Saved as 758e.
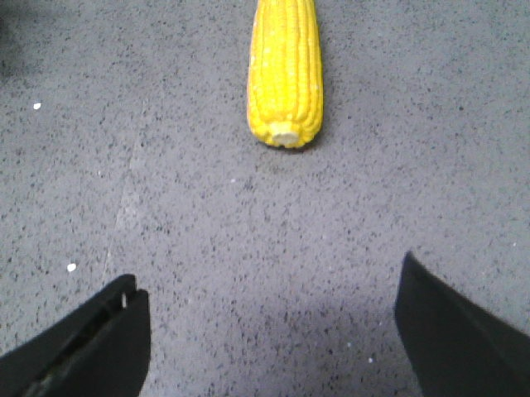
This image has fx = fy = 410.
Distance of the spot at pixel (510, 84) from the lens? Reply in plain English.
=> The picture puts the spot at pixel (510, 84) at a depth of 32cm.
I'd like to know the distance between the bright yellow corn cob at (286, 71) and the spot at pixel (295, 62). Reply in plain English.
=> In the real scene, the bright yellow corn cob at (286, 71) and the spot at pixel (295, 62) are separated by 1cm, point to point.
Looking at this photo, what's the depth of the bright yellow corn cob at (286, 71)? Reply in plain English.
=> The bright yellow corn cob at (286, 71) has a depth from the camera of 27cm.
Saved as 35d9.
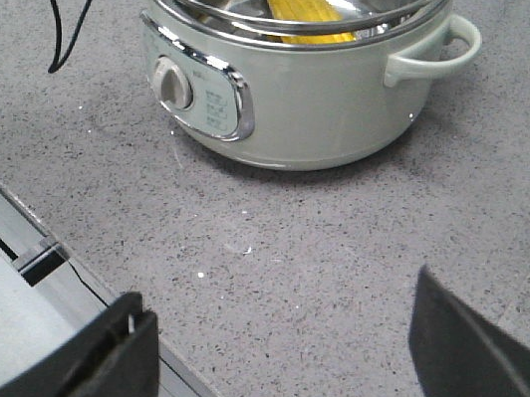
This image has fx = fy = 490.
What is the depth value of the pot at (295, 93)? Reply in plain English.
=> The distance from the camera to the pot at (295, 93) is 32cm.
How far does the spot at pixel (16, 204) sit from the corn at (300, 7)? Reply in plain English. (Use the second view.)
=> The vector from the corn at (300, 7) to the spot at pixel (16, 204) has a length of 28cm.
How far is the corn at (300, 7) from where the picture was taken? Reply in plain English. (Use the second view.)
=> The z-distance from the camera to the corn at (300, 7) is 40cm.
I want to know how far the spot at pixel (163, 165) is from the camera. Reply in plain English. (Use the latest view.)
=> The distance between the lens and the spot at pixel (163, 165) is 42cm.
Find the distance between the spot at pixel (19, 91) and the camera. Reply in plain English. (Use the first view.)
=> The camera is separated from the spot at pixel (19, 91) by 32cm.
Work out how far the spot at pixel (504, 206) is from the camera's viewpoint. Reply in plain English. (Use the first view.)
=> Seen from the camera, the spot at pixel (504, 206) lies at a depth of 27cm.
